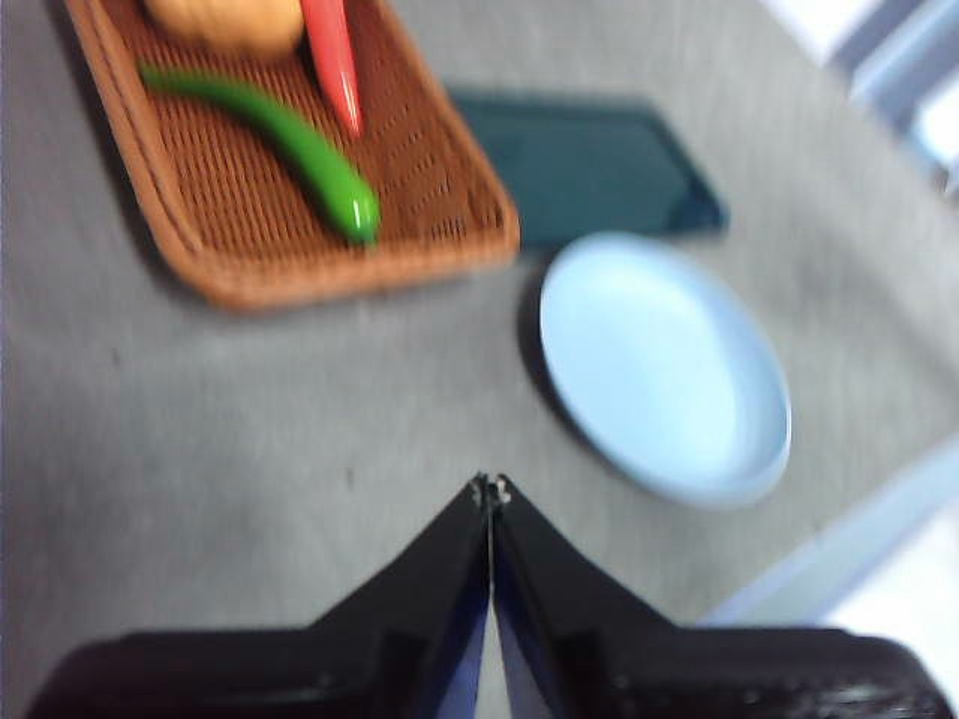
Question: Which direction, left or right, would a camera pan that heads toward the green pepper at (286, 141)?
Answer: Left.

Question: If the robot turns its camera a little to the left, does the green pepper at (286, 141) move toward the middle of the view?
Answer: Yes.

